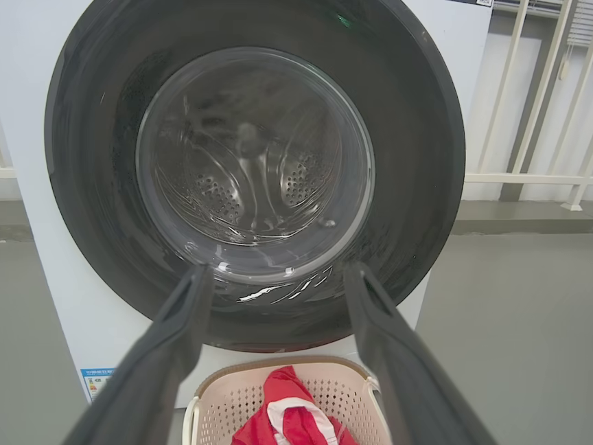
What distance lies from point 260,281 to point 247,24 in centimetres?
33.7

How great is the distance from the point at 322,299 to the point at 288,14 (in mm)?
376

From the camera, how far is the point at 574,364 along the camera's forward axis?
877mm

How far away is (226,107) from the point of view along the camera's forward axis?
43.9 cm

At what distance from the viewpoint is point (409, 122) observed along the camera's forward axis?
427 mm

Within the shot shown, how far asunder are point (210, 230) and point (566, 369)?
39.38 inches

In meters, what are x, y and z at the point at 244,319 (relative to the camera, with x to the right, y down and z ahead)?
(-0.077, 0.147, 0.495)

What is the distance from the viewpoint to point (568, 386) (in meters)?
0.795

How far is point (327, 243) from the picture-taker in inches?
20.08

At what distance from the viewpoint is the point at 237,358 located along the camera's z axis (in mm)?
552

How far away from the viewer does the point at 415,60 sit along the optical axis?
387 mm

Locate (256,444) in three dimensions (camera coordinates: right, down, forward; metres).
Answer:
(-0.058, 0.326, 0.468)

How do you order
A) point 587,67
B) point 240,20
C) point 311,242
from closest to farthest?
1. point 240,20
2. point 311,242
3. point 587,67

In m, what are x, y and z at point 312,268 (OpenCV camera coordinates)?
(0.026, 0.071, 0.508)

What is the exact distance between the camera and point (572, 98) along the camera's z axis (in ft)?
4.405

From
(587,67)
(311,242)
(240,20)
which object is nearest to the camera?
(240,20)

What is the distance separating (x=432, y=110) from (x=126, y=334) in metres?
0.546

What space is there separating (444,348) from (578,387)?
1.122 ft

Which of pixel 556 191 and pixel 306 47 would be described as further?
pixel 556 191

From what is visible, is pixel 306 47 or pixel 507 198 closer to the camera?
pixel 306 47

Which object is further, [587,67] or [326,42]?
[587,67]

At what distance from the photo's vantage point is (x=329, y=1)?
0.357 metres

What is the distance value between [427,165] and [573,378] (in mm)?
823
